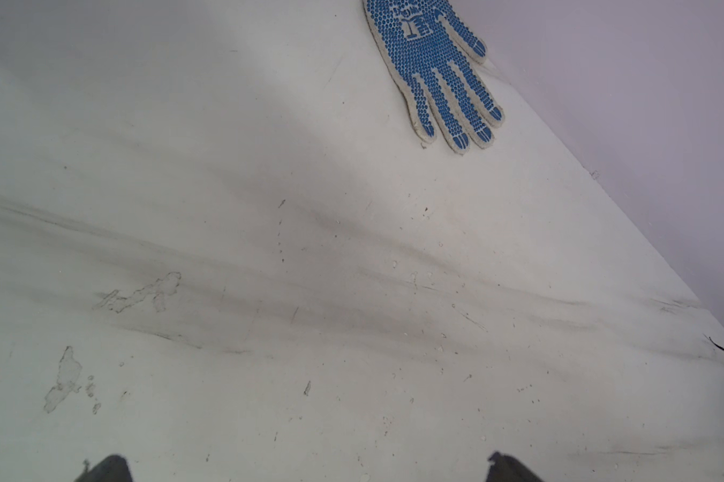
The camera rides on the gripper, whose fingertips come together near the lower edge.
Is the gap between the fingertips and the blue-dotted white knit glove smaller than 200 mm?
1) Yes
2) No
2)
